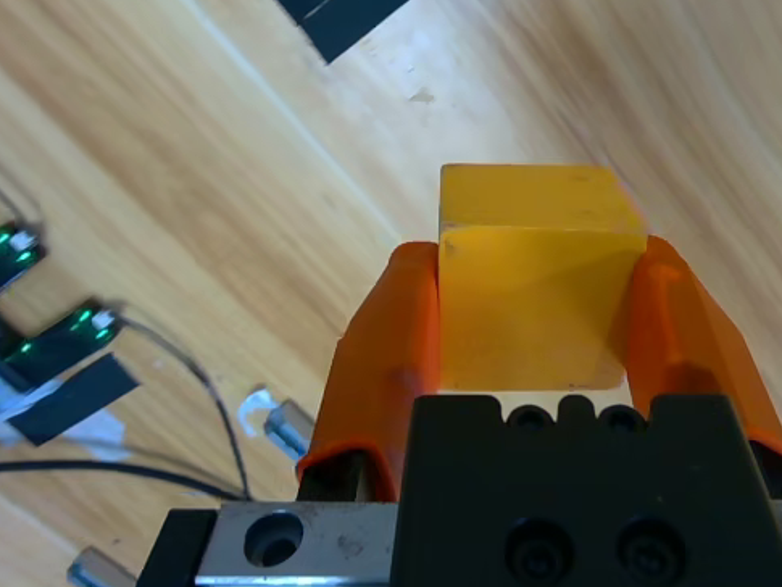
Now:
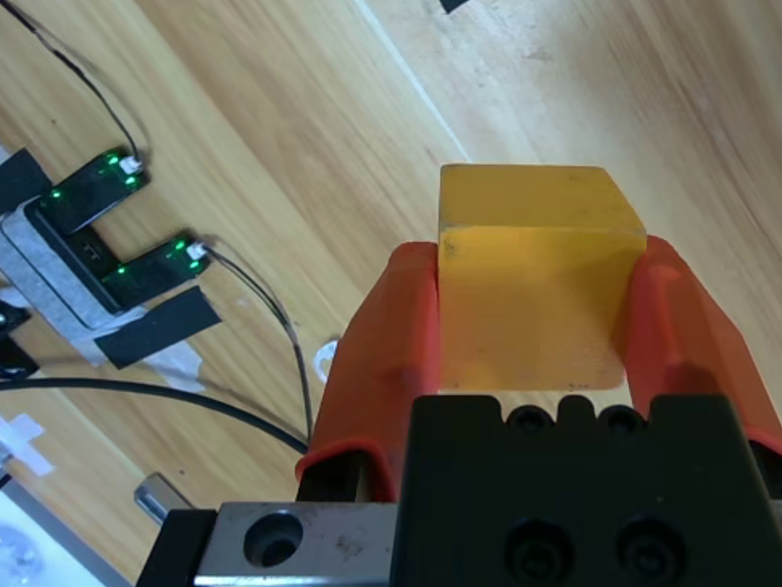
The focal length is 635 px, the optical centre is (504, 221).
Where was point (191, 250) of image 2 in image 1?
[97, 319]
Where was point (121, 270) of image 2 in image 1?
[26, 346]
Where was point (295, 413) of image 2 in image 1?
[228, 468]
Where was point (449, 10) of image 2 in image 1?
[329, 61]
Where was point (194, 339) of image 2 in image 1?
[113, 406]
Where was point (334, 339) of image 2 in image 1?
[259, 389]
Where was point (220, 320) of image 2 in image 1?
[138, 384]
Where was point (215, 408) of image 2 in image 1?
[144, 474]
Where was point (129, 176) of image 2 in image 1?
[23, 252]
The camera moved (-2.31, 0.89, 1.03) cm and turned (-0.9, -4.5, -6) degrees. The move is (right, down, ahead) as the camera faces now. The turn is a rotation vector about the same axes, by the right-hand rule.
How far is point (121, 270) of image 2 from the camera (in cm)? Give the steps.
In image 1: (26, 346)
Lens distortion: too large to triangulate
Estimated depth ≈ 33.1 cm
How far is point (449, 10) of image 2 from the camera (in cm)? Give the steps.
In image 1: (329, 61)
Lens distortion: small
With the camera's turn undone = (329, 61) rotated by (0.9, 4.5, 6) degrees = (399, 39)
Shift in x = 399 - 449 = -50 px
Pixels from centre = 399 - 504 = -105 px
Depth = (focal length × move right - pixels from centre × move ahead) / shift = (635 × (-2.31) - (-105) × 1.03) / (-50) = (-1466.85 - (-108.15)) / (-50) = -1358.7 / (-50) = 27.2 cm
